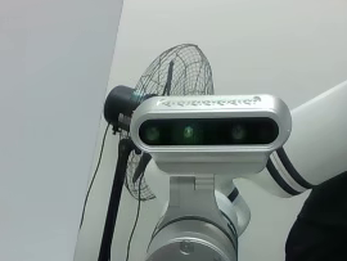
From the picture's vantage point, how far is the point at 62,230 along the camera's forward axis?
84.5cm

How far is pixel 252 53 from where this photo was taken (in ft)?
9.270

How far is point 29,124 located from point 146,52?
77.95 inches

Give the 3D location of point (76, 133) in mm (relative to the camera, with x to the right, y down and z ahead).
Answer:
(-104, 2, 837)

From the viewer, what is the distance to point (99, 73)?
0.834 m

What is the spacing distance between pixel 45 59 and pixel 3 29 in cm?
5.4

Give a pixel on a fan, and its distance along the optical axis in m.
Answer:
(175,78), 2.810 m

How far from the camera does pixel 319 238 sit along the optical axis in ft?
3.263

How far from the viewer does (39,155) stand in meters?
0.834

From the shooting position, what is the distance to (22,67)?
0.822 m

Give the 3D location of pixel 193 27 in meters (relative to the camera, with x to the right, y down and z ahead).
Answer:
(0.067, -0.357, 2.802)

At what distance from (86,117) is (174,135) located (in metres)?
0.418

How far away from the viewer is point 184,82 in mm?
2811

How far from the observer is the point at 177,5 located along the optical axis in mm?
2789

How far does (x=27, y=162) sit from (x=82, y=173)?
61 millimetres
